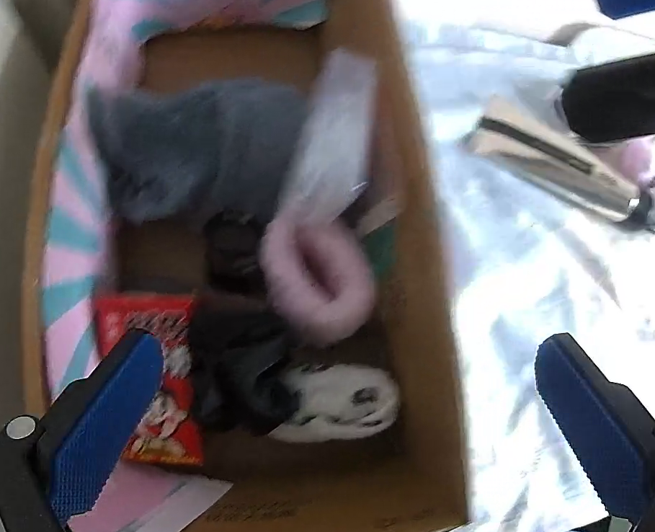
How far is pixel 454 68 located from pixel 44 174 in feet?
0.887

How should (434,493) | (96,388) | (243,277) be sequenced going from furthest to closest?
(243,277)
(434,493)
(96,388)

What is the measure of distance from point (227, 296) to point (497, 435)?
0.177 m

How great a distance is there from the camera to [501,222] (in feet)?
0.891

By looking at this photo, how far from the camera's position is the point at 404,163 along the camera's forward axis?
19.2 cm

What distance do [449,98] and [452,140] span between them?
32 millimetres

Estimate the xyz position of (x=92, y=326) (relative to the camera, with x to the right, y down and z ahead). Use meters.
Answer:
(-0.119, 0.033, 0.201)

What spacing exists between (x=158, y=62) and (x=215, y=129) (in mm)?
119

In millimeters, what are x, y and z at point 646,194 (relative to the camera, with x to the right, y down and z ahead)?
(240, -48, 269)

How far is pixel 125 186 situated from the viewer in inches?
9.02

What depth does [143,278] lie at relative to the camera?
0.816 ft

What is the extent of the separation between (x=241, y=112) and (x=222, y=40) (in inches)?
4.96

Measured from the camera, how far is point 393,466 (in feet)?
0.739

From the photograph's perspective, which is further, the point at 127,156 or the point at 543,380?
the point at 127,156

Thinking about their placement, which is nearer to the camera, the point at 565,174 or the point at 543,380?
the point at 543,380

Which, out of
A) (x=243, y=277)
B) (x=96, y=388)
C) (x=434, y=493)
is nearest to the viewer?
(x=96, y=388)

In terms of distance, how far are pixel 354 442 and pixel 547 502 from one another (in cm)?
13.7

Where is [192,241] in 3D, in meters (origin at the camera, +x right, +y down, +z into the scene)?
(-0.080, -0.014, 0.254)

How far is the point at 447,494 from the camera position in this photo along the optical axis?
0.179 m

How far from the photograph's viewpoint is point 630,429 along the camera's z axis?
0.211ft

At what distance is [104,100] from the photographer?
0.196 metres

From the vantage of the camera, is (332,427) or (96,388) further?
(332,427)

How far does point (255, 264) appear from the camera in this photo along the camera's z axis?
0.240 meters
